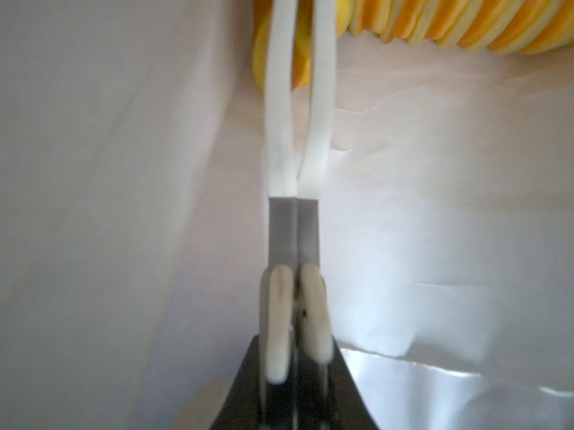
Input: How far are point (283,251) and the ridged yellow-orange fake bread at (461,26) from each other, in inches? Tell me briefly.
Output: Straight-line distance, point (283,251) to the ridged yellow-orange fake bread at (461,26): 7.4 inches.
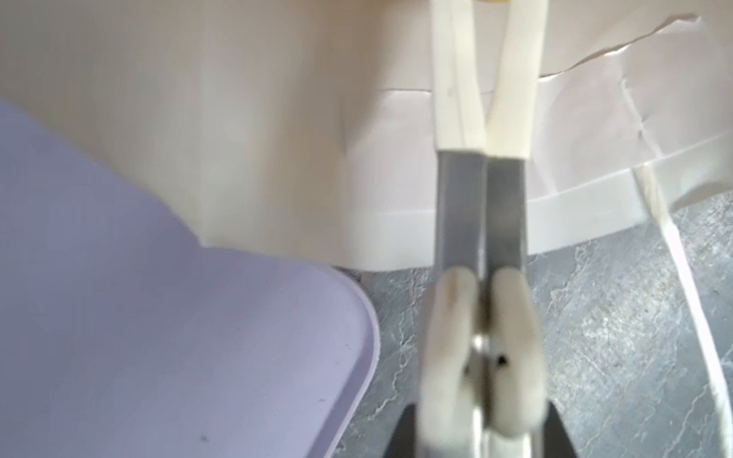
Input: How far are the lavender tray at (21,334) and point (441,309) from each other, in inches? Tell me briefly.
Output: Straight-line distance, the lavender tray at (21,334) to point (441,309): 10.6 inches.
